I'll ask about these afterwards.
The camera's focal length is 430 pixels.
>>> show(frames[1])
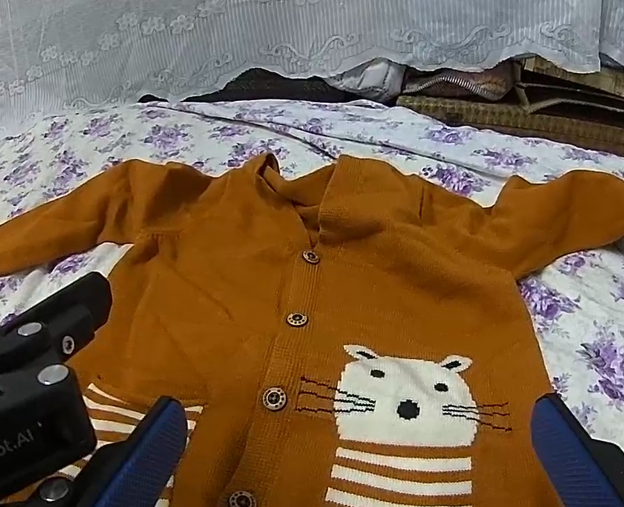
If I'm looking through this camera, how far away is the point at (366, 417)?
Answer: The camera is 19.8 cm from the point at (366, 417).
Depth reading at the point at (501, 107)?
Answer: 58.2 cm from the camera.
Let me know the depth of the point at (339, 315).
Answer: I'd estimate 26.4 cm.
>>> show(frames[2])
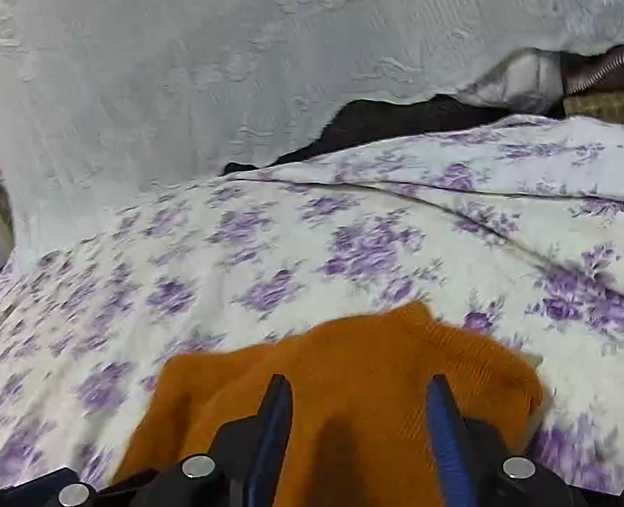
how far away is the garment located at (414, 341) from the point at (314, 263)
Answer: Approximately 16.7 cm.
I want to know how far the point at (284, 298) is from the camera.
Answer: About 29.8 cm from the camera.
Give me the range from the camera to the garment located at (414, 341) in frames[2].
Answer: The depth is 15.1 cm.
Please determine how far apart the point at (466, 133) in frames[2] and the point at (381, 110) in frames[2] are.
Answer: Estimated: 15.0 cm.
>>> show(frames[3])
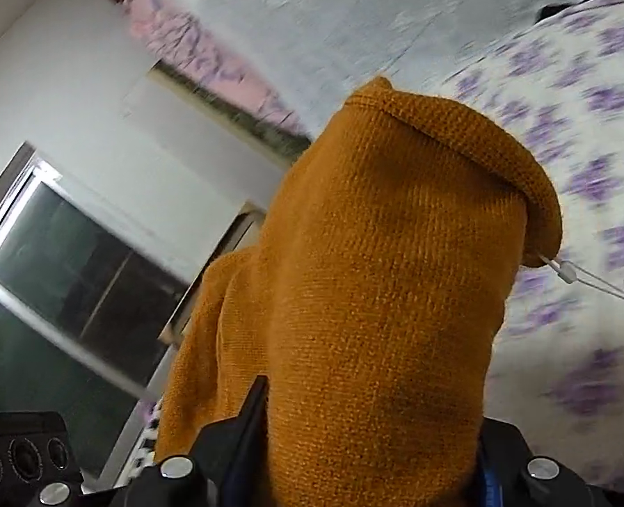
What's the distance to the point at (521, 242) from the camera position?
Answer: About 10.5 cm.
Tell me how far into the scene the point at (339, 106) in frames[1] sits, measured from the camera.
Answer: Looks like 60.0 cm.
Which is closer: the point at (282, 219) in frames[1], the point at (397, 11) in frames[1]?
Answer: I'd say the point at (282, 219) in frames[1].
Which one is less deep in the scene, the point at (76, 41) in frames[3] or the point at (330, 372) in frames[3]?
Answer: Closer: the point at (330, 372) in frames[3]
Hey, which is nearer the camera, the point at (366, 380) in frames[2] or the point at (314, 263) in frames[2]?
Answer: Closer: the point at (366, 380) in frames[2]
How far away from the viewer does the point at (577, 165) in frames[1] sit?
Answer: The camera is 38.5 cm from the point at (577, 165) in frames[1].
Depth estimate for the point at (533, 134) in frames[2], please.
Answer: 30.9 cm or so.
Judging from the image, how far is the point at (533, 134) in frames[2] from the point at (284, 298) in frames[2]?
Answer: My estimate is 23.9 cm.
